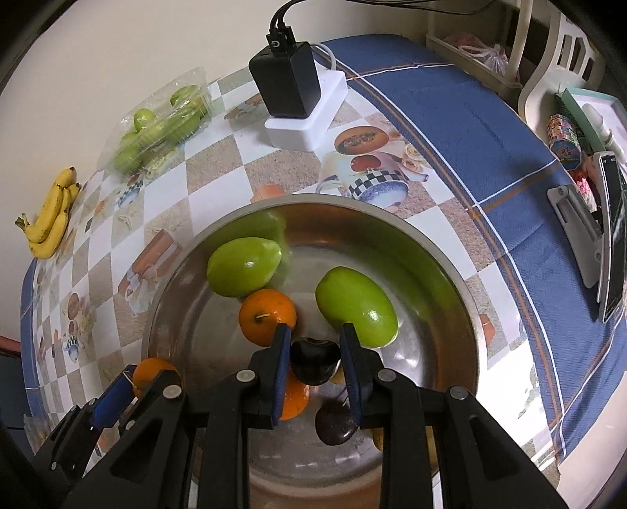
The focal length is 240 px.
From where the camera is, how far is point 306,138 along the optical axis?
188mm

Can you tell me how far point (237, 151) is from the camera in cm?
22.1

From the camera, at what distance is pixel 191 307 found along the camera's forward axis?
0.553 feet

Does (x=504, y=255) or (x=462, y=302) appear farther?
(x=504, y=255)

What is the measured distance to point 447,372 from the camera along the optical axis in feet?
0.406

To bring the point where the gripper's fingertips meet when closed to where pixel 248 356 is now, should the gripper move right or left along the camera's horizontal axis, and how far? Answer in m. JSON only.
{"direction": "left", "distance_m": 0.047}

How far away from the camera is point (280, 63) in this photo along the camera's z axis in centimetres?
12.3

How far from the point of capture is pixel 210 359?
16.3 centimetres

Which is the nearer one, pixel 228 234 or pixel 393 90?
pixel 228 234

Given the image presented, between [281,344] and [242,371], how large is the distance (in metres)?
0.024

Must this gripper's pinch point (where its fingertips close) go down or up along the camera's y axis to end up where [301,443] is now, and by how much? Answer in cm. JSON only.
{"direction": "down", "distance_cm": 8.6}

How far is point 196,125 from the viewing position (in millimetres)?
238

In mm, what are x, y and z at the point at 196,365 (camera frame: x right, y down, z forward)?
(-92, 76, 163)

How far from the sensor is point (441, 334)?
0.432 ft

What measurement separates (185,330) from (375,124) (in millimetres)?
253

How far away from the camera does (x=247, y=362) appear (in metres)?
0.159

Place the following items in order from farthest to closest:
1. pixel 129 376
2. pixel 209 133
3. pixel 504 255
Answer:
pixel 209 133, pixel 504 255, pixel 129 376

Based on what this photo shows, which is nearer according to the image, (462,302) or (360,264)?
(462,302)

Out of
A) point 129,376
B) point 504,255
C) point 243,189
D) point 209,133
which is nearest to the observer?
point 129,376

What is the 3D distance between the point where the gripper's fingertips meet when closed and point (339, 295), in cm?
2.6

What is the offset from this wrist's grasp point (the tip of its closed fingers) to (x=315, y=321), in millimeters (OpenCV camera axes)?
(1, -1, 30)

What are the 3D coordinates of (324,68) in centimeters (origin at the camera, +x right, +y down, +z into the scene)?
(1.7, -28.0, 24.7)

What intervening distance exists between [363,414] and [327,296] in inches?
2.98

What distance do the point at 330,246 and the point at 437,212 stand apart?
8.8 cm

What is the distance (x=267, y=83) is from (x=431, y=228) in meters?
0.170

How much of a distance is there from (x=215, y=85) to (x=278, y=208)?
324mm

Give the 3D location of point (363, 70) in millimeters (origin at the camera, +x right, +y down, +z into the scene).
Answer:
(69, -266, 235)
